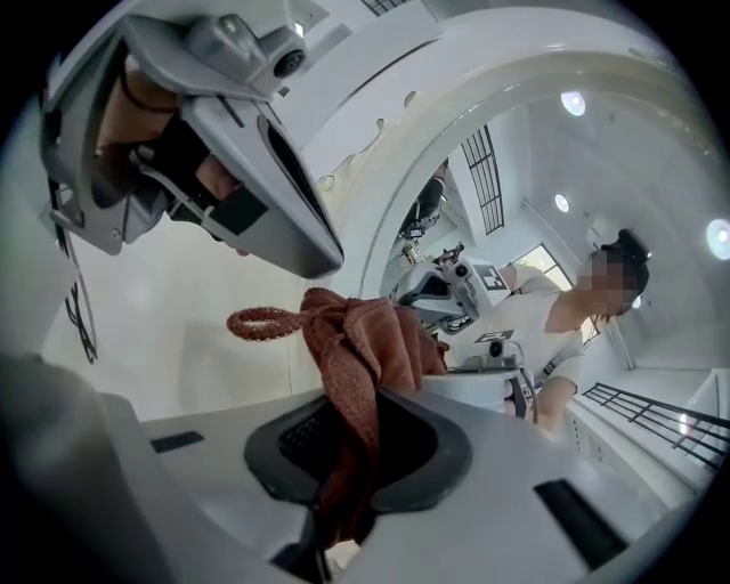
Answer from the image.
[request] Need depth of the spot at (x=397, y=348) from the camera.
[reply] Around 115 mm.
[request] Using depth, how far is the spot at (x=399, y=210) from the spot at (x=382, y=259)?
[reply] Looks like 58 mm.
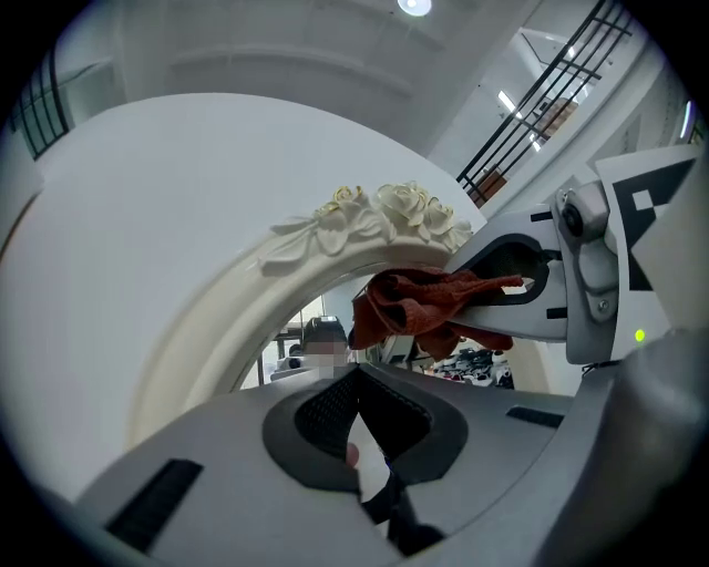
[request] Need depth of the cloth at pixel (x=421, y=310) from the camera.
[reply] Around 115 mm.
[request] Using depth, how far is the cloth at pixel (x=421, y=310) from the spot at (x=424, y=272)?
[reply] Looks like 36 mm.
